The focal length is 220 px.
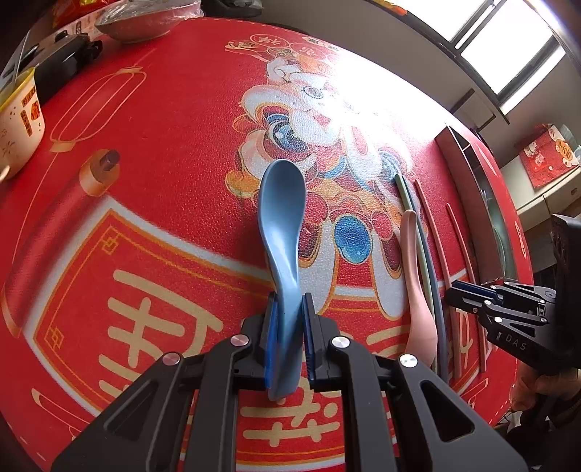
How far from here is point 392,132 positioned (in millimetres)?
254

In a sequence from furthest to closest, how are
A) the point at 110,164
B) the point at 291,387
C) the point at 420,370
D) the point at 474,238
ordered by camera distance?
the point at 474,238
the point at 110,164
the point at 291,387
the point at 420,370

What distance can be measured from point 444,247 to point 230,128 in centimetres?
24.6

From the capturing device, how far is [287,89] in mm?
218

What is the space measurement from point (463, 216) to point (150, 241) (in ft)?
1.177

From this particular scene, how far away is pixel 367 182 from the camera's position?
195 millimetres

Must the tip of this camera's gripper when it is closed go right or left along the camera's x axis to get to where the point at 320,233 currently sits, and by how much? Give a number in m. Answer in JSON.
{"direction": "right", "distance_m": 0.023}

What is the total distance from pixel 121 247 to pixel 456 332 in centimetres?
29.5

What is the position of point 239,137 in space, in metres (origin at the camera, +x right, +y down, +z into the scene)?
(-0.041, -0.087, 0.169)

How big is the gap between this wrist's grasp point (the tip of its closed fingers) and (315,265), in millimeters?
31

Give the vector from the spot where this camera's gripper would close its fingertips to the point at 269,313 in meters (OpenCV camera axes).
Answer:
(-0.008, -0.002, -0.033)

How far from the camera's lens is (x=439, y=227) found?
21.2 cm

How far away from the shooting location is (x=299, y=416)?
0.351 ft

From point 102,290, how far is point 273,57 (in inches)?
13.75

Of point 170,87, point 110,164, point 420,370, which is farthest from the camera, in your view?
point 170,87

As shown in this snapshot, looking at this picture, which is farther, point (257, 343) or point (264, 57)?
point (264, 57)

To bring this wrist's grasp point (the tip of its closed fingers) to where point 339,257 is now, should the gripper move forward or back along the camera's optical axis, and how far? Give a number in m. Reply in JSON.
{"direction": "forward", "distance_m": 0.025}

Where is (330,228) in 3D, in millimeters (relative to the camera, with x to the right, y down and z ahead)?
(31, -10, 163)

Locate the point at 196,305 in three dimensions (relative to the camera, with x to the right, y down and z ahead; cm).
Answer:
(-5.2, 3.6, 11.6)

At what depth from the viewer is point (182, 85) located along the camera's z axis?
0.576 feet

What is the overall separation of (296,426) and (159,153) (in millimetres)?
213

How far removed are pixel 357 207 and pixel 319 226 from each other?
0.143ft

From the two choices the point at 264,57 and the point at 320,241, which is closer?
the point at 320,241

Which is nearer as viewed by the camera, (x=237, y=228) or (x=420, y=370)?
(x=420, y=370)

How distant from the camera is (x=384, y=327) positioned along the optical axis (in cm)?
14.7

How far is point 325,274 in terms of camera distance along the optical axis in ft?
0.483

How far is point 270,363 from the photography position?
0.238ft
